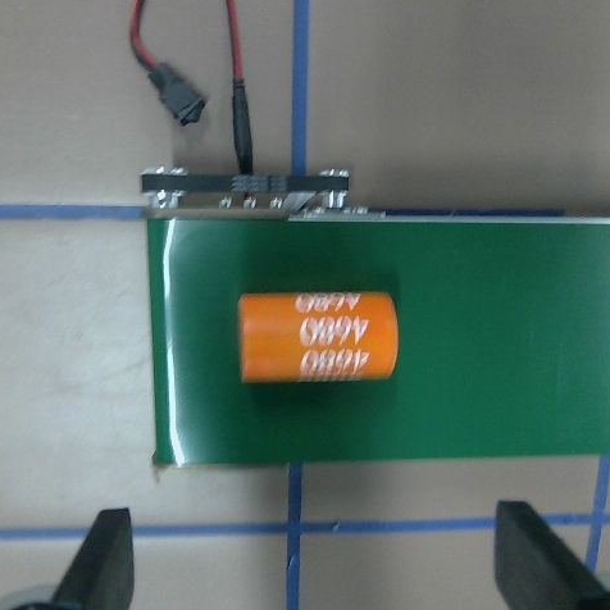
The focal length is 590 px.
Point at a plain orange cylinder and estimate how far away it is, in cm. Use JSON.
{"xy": [308, 335], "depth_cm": 30.7}
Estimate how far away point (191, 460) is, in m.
0.353
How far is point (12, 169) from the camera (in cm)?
38.3
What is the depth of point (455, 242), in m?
0.340
